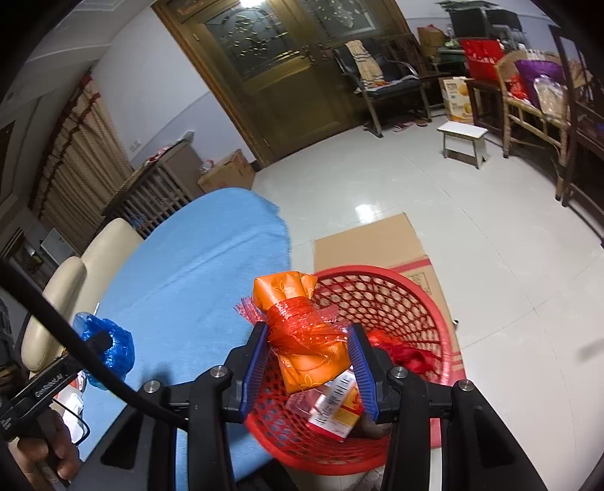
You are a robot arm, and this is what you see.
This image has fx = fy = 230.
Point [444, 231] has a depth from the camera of 3.1 feet.
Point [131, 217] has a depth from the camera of 6.6 feet.
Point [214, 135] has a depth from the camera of 7.1 feet.
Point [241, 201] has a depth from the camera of 1.6 feet.
